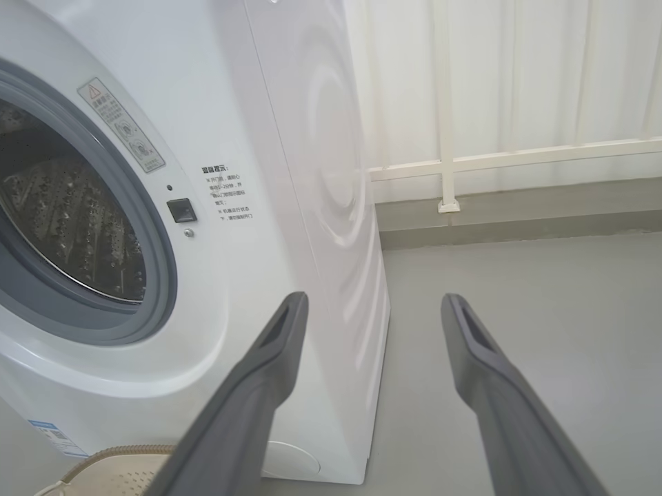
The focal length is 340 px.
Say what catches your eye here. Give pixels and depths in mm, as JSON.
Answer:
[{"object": "rail", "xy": [543, 154], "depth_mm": 1012}]

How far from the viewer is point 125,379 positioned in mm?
479

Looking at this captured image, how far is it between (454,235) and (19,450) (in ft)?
3.932

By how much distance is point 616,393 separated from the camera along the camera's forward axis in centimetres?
50.6

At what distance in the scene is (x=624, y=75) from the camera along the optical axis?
877 millimetres

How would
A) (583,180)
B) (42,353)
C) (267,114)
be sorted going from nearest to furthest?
(267,114) < (42,353) < (583,180)

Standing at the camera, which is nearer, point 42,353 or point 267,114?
point 267,114

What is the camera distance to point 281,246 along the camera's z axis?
0.978ft

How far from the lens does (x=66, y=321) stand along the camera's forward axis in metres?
0.462

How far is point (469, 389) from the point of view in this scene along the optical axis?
7.9 centimetres

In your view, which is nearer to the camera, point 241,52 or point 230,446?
point 230,446

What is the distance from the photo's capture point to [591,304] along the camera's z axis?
0.698 m

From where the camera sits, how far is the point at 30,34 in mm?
280

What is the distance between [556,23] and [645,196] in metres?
0.581

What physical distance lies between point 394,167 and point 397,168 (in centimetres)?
1.0

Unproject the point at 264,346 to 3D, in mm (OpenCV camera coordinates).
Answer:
(-17, 25, 86)

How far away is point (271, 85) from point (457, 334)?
0.271 meters

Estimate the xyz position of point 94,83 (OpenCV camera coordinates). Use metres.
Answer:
(-0.185, -0.129, 0.289)
